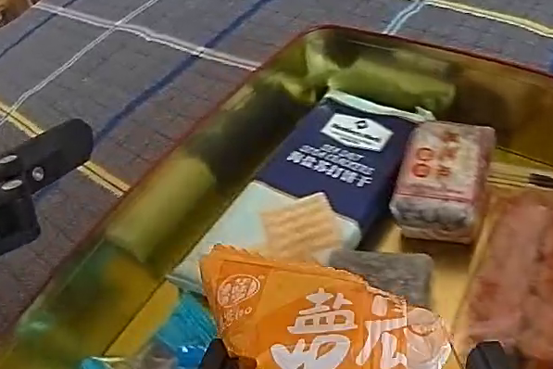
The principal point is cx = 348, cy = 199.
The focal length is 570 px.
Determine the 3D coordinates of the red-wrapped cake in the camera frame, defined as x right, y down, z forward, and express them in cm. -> (3.6, -1.0, 21.7)
